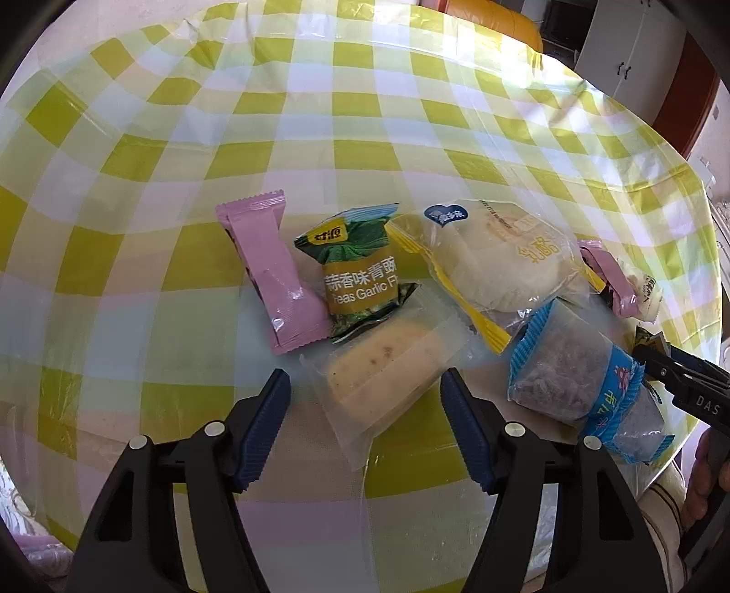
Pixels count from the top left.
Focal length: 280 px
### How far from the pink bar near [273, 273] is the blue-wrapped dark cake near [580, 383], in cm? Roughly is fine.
Straight-line distance, the blue-wrapped dark cake near [580, 383] to the pink bar near [273, 273]: 15 centimeters.

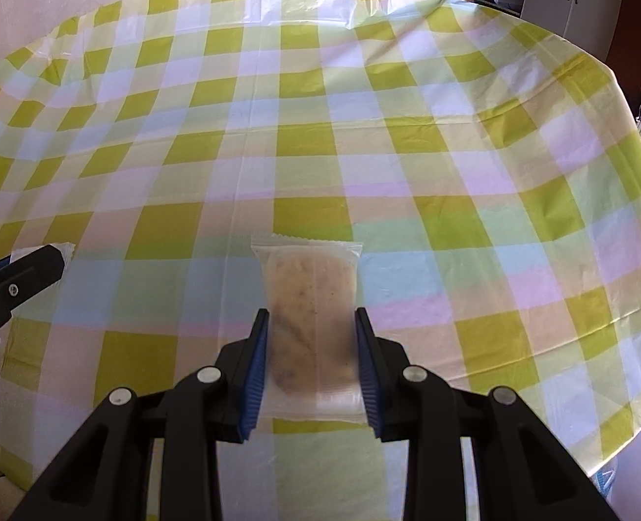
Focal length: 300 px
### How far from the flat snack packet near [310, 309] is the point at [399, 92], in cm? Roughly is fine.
Straight-line distance, the point at [399, 92] to the flat snack packet near [310, 309]: 30 centimeters.

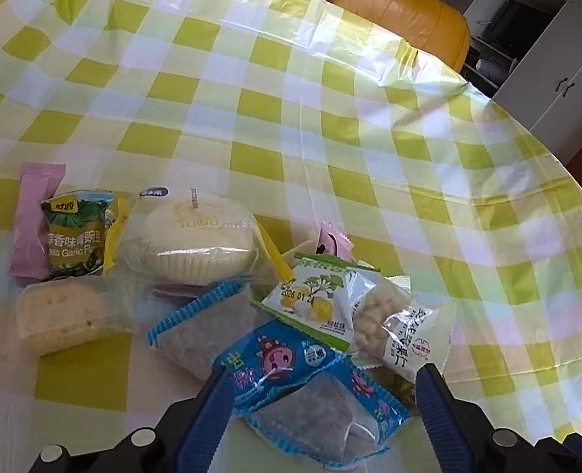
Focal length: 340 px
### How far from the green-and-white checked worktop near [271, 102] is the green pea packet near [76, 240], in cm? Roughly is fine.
Straight-line distance, the green pea packet near [76, 240] to the green-and-white checked worktop near [271, 102]: 31 centimeters.

